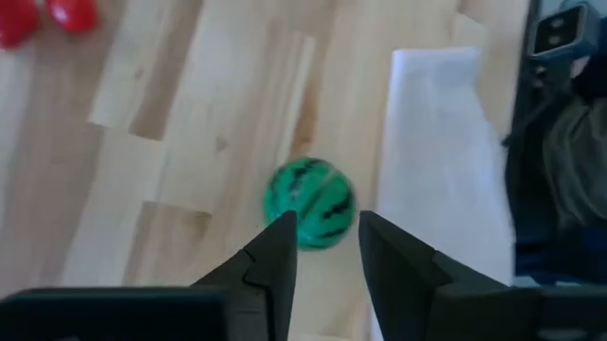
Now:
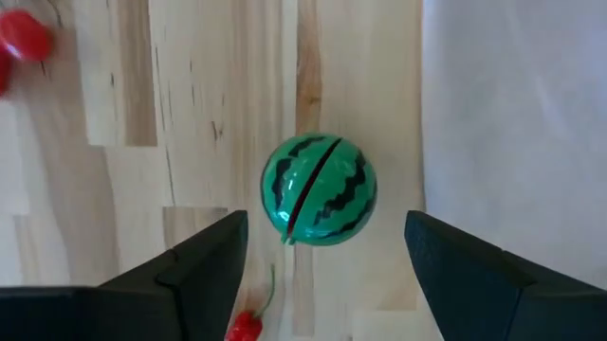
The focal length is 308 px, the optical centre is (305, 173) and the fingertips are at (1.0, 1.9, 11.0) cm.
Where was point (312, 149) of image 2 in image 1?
[321, 166]
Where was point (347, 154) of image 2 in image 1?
[343, 176]
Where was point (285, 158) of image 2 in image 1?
[301, 168]
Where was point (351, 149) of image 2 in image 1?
[343, 174]
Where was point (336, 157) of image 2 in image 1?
[337, 175]
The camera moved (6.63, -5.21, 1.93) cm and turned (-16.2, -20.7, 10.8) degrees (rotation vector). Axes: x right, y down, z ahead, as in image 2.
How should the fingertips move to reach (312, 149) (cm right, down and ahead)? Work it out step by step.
In image 1: (321, 166)
Lens distortion: small
With the camera's turn undone = (321, 166) rotated by (16.2, 20.7, -10.8) degrees = (433, 55)
Shift in x = 433 - 312 = 121 px
Pixels from centre = 433 - 305 = 128 px
Depth = (focal length · move right - pixels from centre · move ahead) / shift = (308 · 6.63 - 128 · 1.93) / 121 = (2042.04 - 247.04) / 121 = 1795 / 121 = 14.8 cm
Right of the camera = (x - centre x) · depth / focal length = (312 - 305) · 14.8 / 308 = 0.3 cm
Down from the camera = (y - centre y) · depth / focal length = (149 - 173) · 14.8 / 308 = -1.2 cm
Offset = (right, down, depth) - fingertips = (0.3, -1.2, 14.8) - (1.0, 1.9, 11.0) = (-0.7, -3.1, 3.8) cm
Is that point where the fingertips would close? no
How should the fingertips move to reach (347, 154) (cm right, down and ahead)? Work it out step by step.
In image 1: (343, 176)
Lens distortion: small
With the camera's turn undone = (343, 176) rotated by (16.2, 20.7, -10.8) degrees = (462, 61)
Shift in x = 462 - 347 = 115 px
Pixels from centre = 462 - 305 = 157 px
Depth = (focal length · move right - pixels from centre · move ahead) / shift = (308 · 6.63 - 157 · 1.93) / 115 = (2042.04 - 303.01) / 115 = 1739.03 / 115 = 15.1 cm
Right of the camera = (x - centre x) · depth / focal length = (347 - 305) · 15.1 / 308 = 2.1 cm
Down from the camera = (y - centre y) · depth / focal length = (154 - 173) · 15.1 / 308 = -0.9 cm
Offset = (right, down, depth) - fingertips = (2.1, -0.9, 15.1) - (1.0, 1.9, 11.0) = (1.1, -2.8, 4.1) cm
Is that point where the fingertips would close? no
